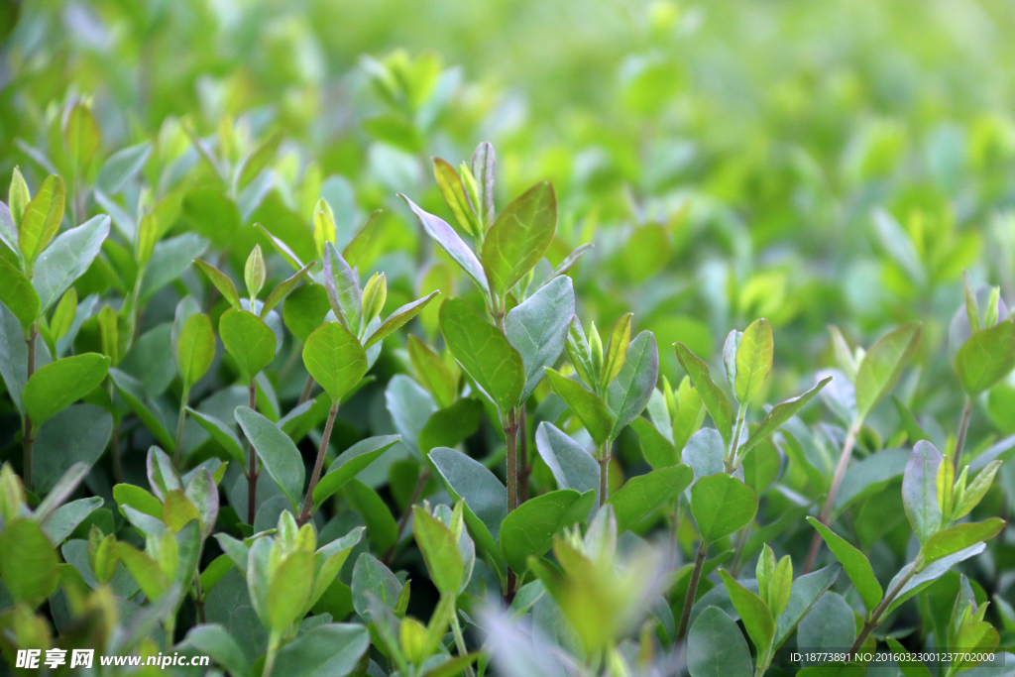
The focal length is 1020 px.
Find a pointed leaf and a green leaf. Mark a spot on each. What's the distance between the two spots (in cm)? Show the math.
Pointed leaf: at (518, 238), depth ~ 27.6 cm
Green leaf: at (475, 500), depth ~ 29.5 cm
Difference in the image plane ~ 7.5 cm
Depth difference = 29.5 - 27.6 = 1.9 cm
Total distance = sqrt(difference in the image plane**2 + depth difference**2) = sqrt(7.5**2 + 1.9**2) = 7.7 cm
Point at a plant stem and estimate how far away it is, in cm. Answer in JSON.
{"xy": [28, 419], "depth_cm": 30.5}
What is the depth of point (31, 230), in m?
0.294
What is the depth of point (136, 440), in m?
0.351
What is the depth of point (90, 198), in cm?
38.4
